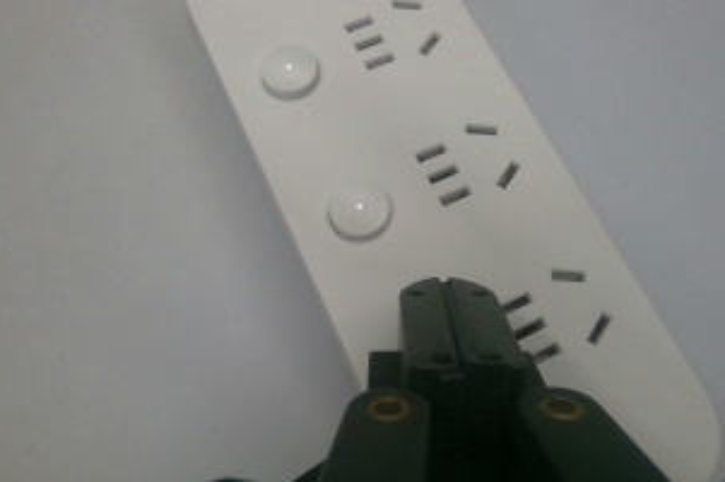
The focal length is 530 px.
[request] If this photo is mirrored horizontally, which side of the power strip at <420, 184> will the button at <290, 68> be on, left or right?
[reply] Right.
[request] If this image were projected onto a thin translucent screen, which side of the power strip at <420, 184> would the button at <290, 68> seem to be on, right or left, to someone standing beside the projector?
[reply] Left.
